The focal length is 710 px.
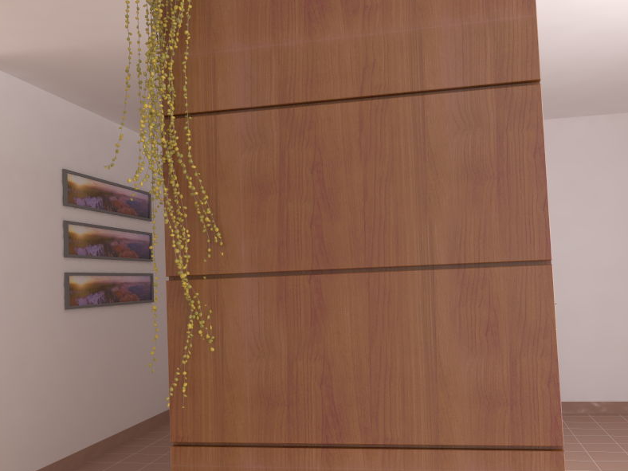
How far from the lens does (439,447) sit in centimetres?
159

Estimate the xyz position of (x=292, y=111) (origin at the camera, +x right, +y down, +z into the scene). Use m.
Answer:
(-0.05, -0.30, 1.68)

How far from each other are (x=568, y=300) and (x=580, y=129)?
1.46 meters

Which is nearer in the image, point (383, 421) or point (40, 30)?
point (383, 421)

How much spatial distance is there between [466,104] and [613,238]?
489cm

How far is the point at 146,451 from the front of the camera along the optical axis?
5103 millimetres

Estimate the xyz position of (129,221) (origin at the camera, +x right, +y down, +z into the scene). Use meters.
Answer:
(-1.50, -0.12, 5.70)

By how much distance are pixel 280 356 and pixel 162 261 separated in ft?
15.8

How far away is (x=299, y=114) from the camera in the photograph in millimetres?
1681

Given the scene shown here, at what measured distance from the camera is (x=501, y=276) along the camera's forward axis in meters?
1.57

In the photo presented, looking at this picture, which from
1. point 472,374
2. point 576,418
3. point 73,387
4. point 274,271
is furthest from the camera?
point 576,418

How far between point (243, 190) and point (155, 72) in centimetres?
38

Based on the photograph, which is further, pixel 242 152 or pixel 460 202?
pixel 242 152

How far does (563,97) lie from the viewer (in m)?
5.40

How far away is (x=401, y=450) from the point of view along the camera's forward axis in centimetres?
159

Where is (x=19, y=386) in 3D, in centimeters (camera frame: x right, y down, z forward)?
(-175, 90, 414)

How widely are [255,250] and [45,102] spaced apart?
345 centimetres

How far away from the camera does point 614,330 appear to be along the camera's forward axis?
5.94 metres

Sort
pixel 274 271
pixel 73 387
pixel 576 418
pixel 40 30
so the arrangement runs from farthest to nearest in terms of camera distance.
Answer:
pixel 576 418
pixel 73 387
pixel 40 30
pixel 274 271

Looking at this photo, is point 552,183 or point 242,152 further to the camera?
point 552,183

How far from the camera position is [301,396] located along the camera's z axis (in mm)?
1642

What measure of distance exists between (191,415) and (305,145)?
2.30ft

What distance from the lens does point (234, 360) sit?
5.50 ft
